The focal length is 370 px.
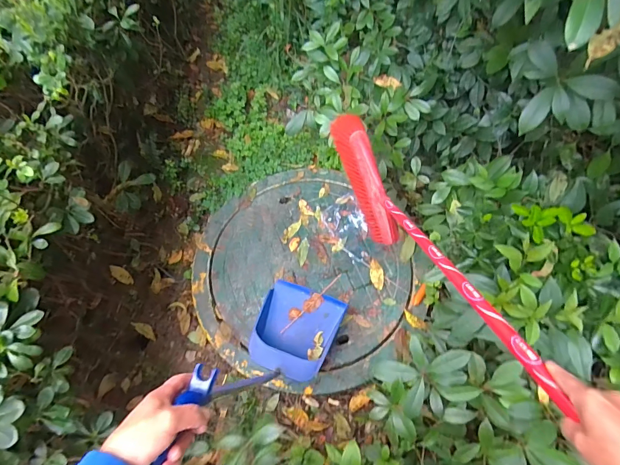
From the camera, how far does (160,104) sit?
192.3cm

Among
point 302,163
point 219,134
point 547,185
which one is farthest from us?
point 219,134

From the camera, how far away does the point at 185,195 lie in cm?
163.9

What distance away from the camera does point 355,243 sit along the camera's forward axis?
140.6 centimetres

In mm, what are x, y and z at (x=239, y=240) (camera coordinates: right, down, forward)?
(-272, 32, 1422)

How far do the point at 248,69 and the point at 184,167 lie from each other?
709 millimetres

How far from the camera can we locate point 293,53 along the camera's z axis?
202.4cm

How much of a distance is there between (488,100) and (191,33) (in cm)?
177.6

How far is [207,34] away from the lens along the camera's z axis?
2239 millimetres

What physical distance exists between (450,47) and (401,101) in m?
0.463

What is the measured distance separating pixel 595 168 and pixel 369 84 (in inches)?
32.64

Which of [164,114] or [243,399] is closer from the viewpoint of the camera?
[243,399]

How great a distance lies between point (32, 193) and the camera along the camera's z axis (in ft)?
2.724

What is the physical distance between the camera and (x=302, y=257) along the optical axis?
4.522 feet

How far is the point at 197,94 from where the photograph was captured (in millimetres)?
1961

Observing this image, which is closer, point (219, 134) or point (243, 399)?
point (243, 399)

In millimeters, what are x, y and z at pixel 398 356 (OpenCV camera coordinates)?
(292, 410, 1222)

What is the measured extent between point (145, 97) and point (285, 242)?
118.6cm

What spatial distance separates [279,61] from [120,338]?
152.4 centimetres

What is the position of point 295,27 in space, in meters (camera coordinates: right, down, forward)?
(-0.082, -1.122, 2.031)

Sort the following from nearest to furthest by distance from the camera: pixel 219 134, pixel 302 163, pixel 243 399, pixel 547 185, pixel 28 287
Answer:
pixel 28 287 < pixel 547 185 < pixel 243 399 < pixel 302 163 < pixel 219 134

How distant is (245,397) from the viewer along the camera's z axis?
3.807 feet

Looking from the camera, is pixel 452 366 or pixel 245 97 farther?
pixel 245 97
